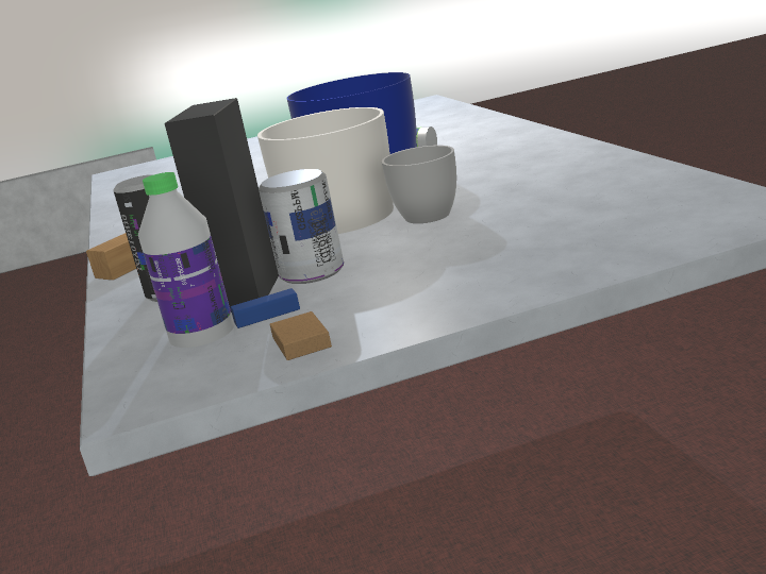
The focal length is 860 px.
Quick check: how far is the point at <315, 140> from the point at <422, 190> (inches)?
5.6
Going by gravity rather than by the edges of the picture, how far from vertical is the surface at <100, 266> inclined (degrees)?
0
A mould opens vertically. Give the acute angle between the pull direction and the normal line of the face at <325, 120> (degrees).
90
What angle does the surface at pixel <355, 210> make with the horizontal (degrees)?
83
